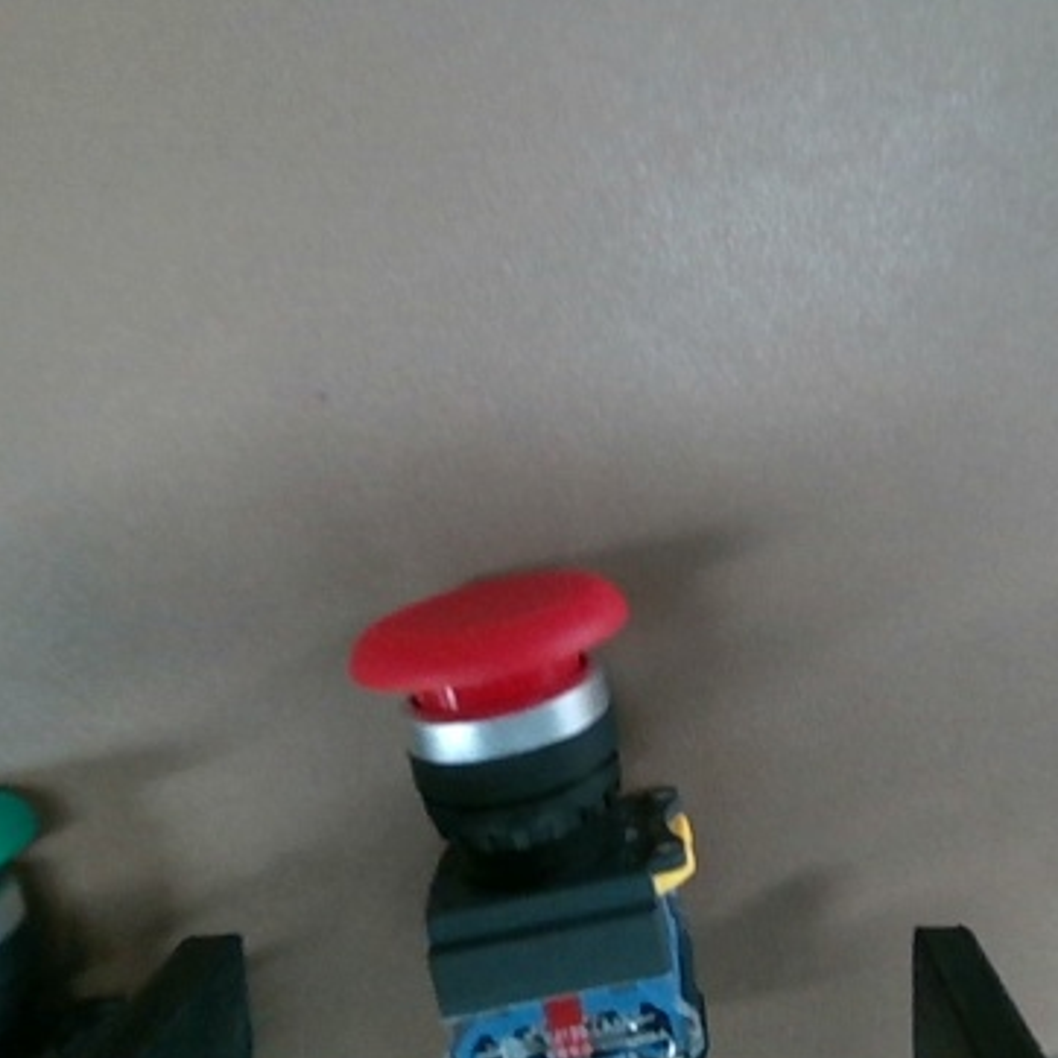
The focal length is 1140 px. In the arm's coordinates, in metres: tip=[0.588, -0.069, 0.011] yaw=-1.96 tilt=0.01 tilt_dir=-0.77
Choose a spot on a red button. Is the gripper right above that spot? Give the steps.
Red button: pixel (518, 825)
Where the gripper would land: (581, 951)
Offset right in the picture ≈ -0.008 m
Offset up in the picture ≈ 0.022 m
Picture right, in the arm's axes = (cos(yaw), sin(yaw)) = (cos(-1.96), sin(-1.96)) = (-0.379, -0.925)
Picture up, in the arm's axes = (-sin(yaw), cos(yaw)) = (0.925, -0.379)
Move = offset right × picture right + offset up × picture up = -0.008 × (-0.379, -0.925) + 0.022 × (0.925, -0.379) = (0.023, -0.001) m
New position = tip + move = (0.588, -0.069) + (0.023, -0.001) = (0.611, -0.070) m
Distance to move = √(0.023² + (-0.001)²) = 0.023 m
Lined up (within 0.02 m)? 0.023 ≥ 0.02, so no
